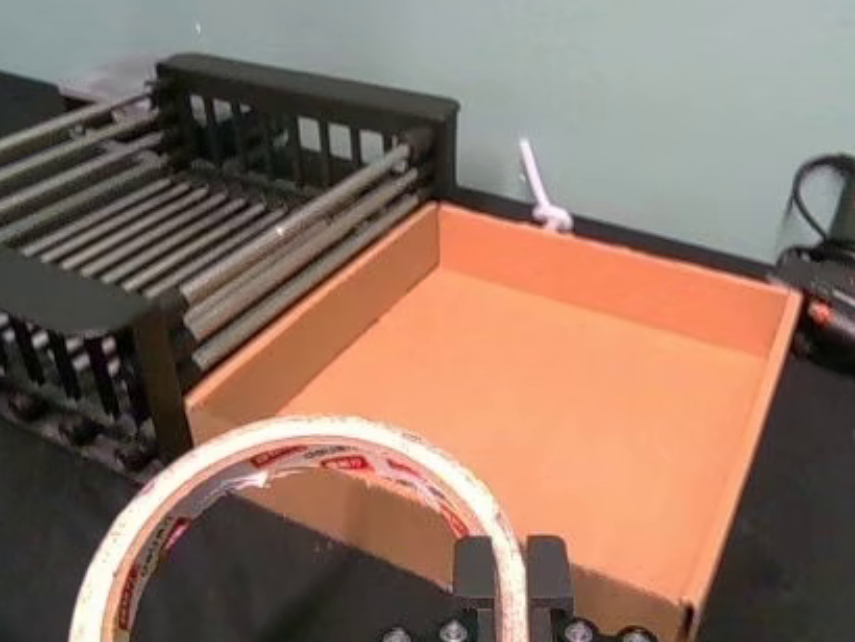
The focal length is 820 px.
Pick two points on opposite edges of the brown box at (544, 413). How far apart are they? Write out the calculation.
Actual size: about 20.1 cm
Opposite edges: (272, 326), (745, 478)
Size in pixels = sqrt((745 - 272)^2 + (478 - 326)^2) = 497 px
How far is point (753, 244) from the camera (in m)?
0.495
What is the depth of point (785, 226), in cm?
48.1
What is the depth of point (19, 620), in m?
0.277
